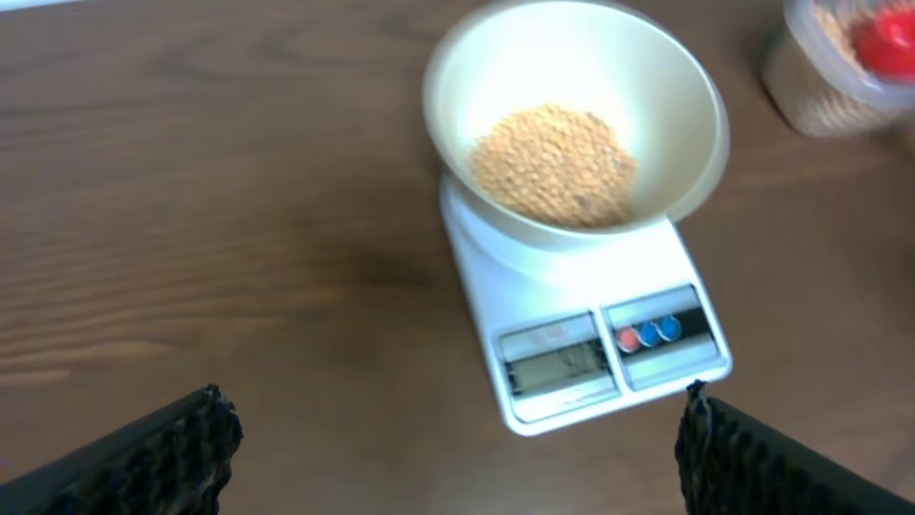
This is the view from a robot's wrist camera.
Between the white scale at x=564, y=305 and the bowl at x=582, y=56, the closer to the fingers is the white scale.
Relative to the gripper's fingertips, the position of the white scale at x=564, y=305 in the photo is higher.
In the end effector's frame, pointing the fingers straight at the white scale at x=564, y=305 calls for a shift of 6.7 cm right and 8.8 cm down.
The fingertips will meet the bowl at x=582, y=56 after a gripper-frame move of 8.2 cm right, 5.7 cm up and 27.1 cm forward.
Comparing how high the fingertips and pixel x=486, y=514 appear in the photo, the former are higher.
